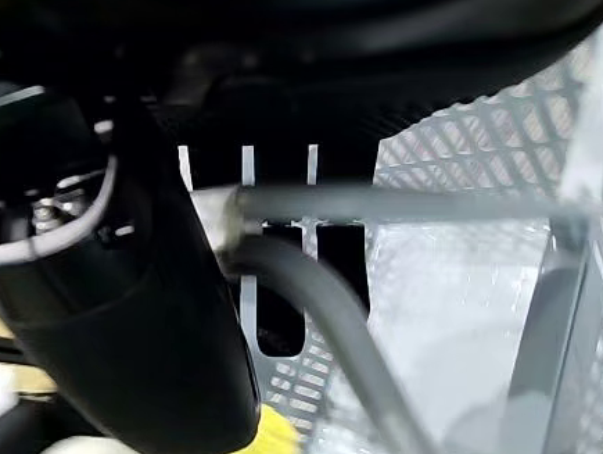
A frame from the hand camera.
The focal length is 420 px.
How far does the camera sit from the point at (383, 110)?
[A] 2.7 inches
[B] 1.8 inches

A

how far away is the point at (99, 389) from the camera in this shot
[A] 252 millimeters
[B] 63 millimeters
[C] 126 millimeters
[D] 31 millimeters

B

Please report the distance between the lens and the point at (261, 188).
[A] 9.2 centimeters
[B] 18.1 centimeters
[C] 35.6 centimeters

A

